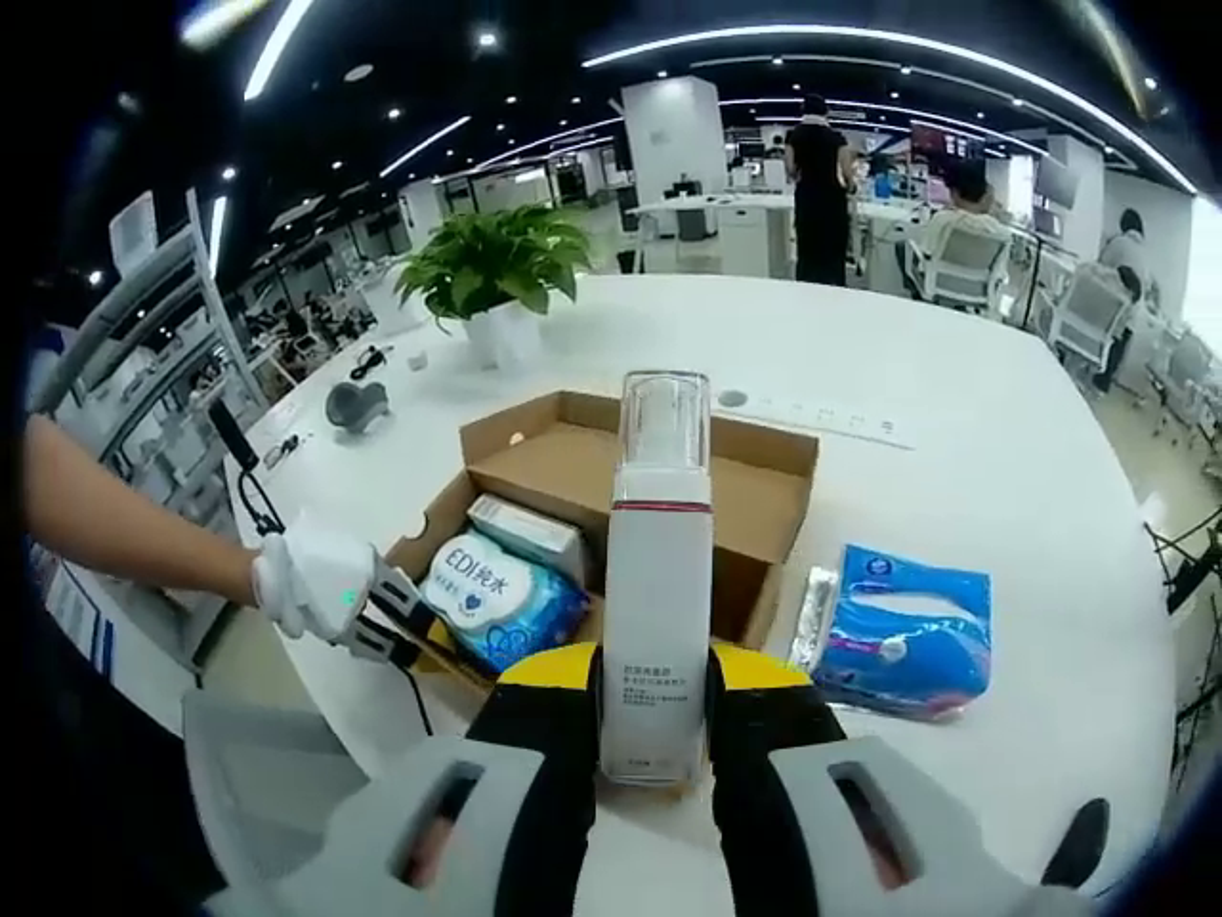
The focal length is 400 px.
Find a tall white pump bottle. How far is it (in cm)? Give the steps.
Position in the image: (659, 574)
Edges: (607, 576), (711, 581)
Size in pixels = sqrt((711 - 607)^2 + (581 - 576)^2) = 104 px
Real size ≈ 2.7 cm
Depth = focal length * real size / size in pixels = 400 * 2.7 / 104 = 10.4 cm
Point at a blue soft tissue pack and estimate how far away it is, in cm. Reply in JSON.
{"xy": [898, 631], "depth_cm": 20.2}
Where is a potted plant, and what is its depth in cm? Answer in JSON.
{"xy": [491, 277], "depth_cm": 58.4}
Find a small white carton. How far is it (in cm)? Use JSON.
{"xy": [526, 530], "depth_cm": 32.0}
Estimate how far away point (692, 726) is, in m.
0.089
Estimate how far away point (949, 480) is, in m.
0.357
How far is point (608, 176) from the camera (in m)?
4.660
